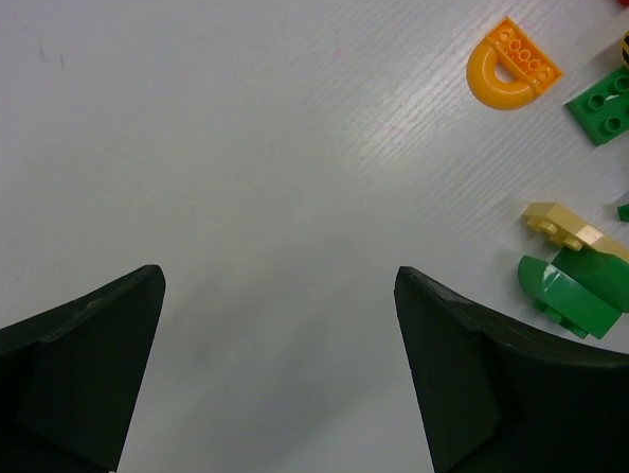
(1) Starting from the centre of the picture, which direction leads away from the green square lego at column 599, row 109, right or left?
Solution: left
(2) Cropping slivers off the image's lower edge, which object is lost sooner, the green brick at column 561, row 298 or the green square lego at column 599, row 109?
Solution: the green brick
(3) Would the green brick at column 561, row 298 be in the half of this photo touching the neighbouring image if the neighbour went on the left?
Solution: no
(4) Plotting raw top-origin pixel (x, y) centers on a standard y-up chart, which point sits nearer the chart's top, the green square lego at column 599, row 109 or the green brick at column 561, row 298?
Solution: the green brick
